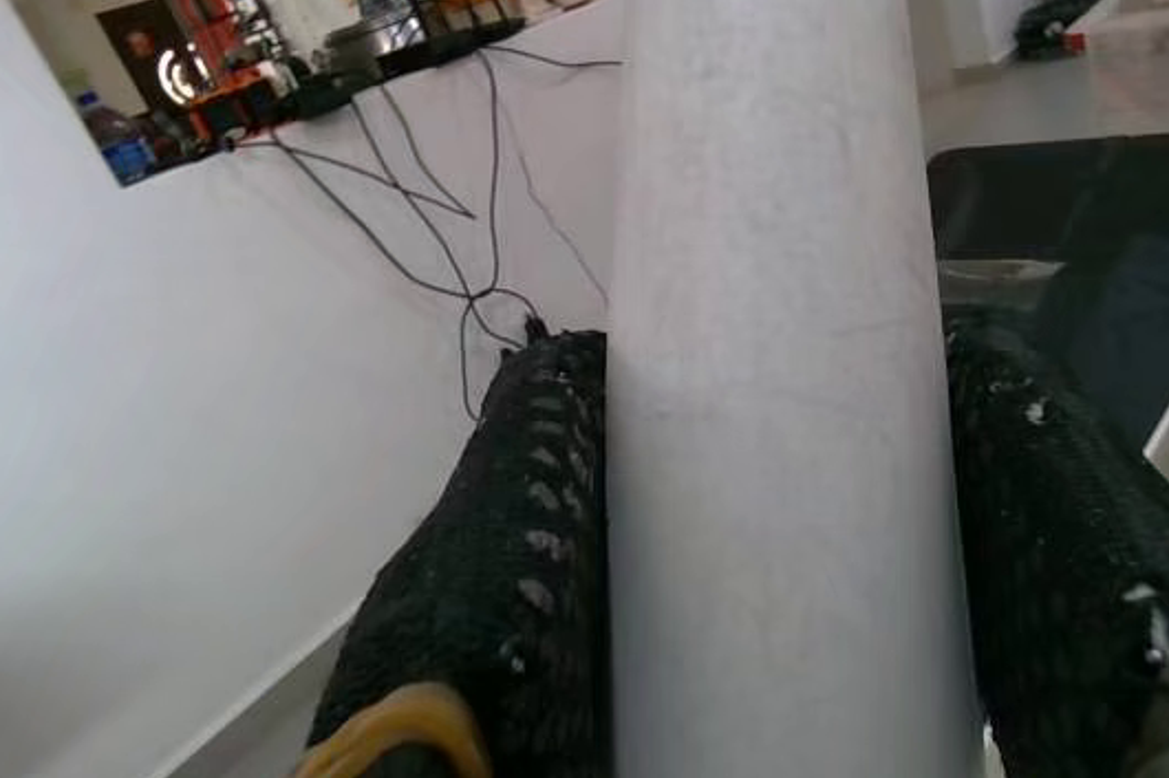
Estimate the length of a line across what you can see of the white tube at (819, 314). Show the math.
True size: about 3.0 cm
Edge pixels: (612, 319), (936, 312)
Apparent size = sqrt((936 - 612)^2 + (319 - 312)^2) = 324 px
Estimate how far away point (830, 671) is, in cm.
6.9
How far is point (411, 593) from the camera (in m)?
0.060
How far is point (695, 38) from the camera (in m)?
0.085
